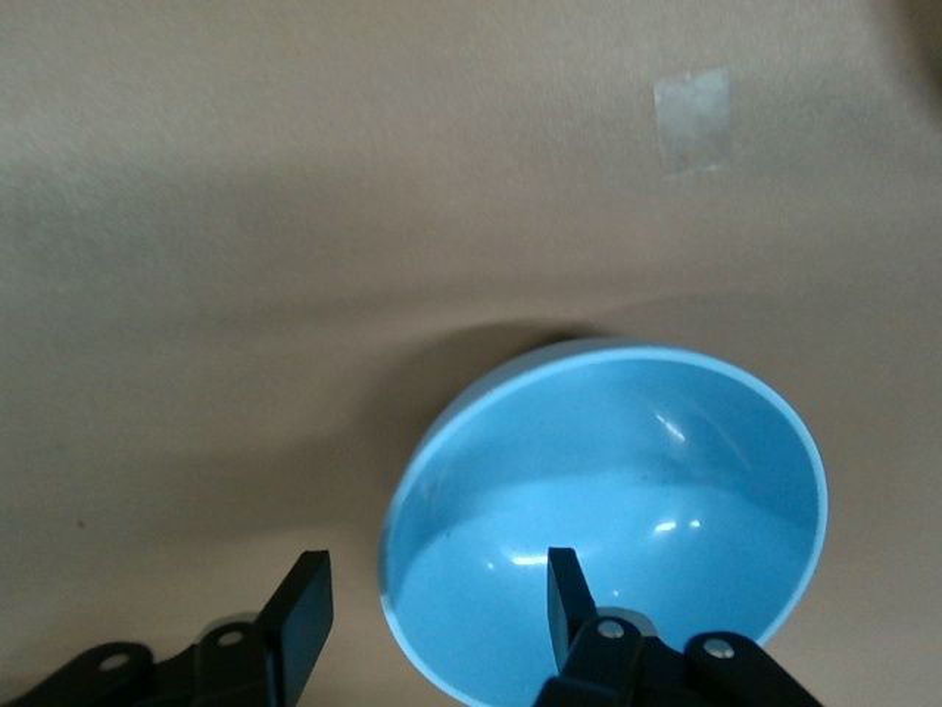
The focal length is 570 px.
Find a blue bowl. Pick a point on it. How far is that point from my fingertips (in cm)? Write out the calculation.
Where the fingertips would meet: pixel (439, 575), depth ≈ 16.4 cm
Blue bowl: pixel (655, 460), depth ≈ 20.4 cm
Forward = object depth − fingertip depth = 20.4 − 16.4 = 4.0 cm
Right of the fingertips ≈ 7.5 cm
Down from the fingertips ≈ -2.6 cm
Straight-line distance = √(forward² + right² + down²) = √(4.0² + 7.5² + (-2.6)²) = 8.9 cm
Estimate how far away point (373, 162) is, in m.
0.174
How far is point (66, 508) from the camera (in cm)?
20.3
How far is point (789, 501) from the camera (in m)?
0.176
